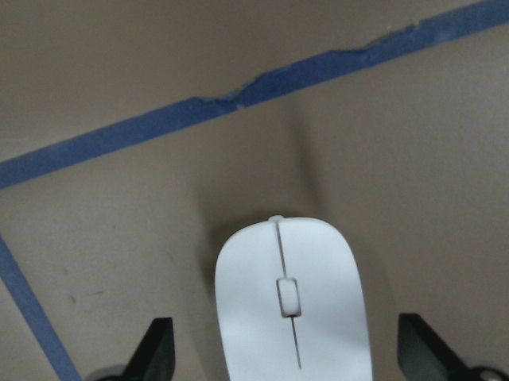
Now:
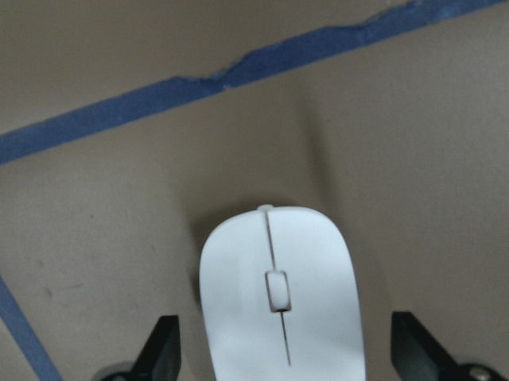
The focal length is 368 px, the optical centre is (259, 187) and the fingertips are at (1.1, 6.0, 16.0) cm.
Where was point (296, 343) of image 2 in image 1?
[306, 346]
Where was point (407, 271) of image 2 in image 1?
[411, 278]
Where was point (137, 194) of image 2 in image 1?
[156, 206]
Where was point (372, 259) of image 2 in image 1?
[377, 267]
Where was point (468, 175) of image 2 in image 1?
[468, 187]
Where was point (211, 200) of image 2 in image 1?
[225, 211]
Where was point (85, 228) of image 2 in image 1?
[108, 238]
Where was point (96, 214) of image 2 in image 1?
[118, 225]
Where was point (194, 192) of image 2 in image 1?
[209, 203]
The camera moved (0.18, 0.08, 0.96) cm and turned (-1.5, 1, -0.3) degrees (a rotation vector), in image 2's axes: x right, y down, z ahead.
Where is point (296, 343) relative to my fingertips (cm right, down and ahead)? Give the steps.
Same point in image 1: (306, 346)
Lens distortion: small
Without the rotation = (306, 346) rotated by (1.5, -1, 0.3) degrees = (298, 335)
Disparity in y = 335 − 343 = -8 px, too small to triangulate
Estimated depth ≈ 13.6 cm
Right of the camera = (x − centre x) × depth ÷ focal length = (296 − 259) × 13.6 ÷ 368 = 1.4 cm
Down from the camera = (y − centre y) × depth ÷ focal length = (343 − 187) × 13.6 ÷ 368 = 5.8 cm
From the fingertips = (right, down, depth) − fingertips = (1.4, 5.8, 13.6) − (1.1, 6.0, 16.0) = (0.3, -0.2, -2.4) cm
Between the fingers? yes
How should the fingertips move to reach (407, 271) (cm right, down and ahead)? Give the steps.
Same point in image 1: (411, 278)
Lens distortion: small
Without the rotation = (411, 278) rotated by (1.5, -1, 0.3) degrees = (402, 268)
Disparity in x = 402 − 407 = -5 px, too small to triangulate
Estimated depth ≈ 15.5 cm
Right of the camera = (x − centre x) × depth ÷ focal length = (407 − 259) × 15.5 ÷ 368 = 6.2 cm
Down from the camera = (y − centre y) × depth ÷ focal length = (271 − 187) × 15.5 ÷ 368 = 3.5 cm
From the fingertips = (right, down, depth) − fingertips = (6.2, 3.5, 15.5) − (1.1, 6.0, 16.0) = (5.1, -2.5, -0.5) cm
Between the fingers? no
